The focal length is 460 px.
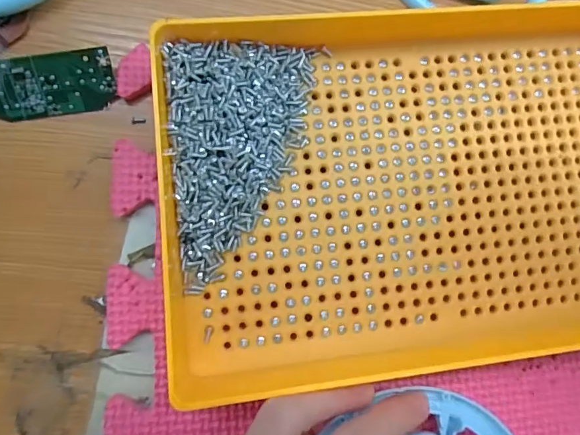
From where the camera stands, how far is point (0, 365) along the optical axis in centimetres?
21.5

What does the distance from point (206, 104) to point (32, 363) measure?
13.8cm

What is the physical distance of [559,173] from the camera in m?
0.217

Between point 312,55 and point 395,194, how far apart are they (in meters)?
0.076

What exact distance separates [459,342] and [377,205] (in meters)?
0.070

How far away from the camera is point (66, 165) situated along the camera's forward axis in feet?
0.713

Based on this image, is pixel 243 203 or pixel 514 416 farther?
pixel 514 416

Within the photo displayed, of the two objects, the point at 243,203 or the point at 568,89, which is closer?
the point at 243,203

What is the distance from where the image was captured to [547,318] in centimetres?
20.9

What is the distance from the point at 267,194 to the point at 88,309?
9.6cm

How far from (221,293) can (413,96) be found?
127mm

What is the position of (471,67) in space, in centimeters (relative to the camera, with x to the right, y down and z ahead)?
(9.1, -7.5, 21.6)

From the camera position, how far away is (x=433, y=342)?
0.210 m

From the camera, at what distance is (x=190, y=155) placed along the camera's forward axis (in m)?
0.190

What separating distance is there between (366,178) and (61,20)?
16.7 cm

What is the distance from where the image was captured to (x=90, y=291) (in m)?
0.216

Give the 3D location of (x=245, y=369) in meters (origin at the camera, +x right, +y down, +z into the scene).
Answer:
(-0.018, 0.061, 0.201)

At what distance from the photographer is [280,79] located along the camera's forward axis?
0.201 metres

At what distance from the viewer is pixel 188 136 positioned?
0.190m

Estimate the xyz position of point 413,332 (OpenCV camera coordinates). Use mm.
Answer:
(55, 49, 209)
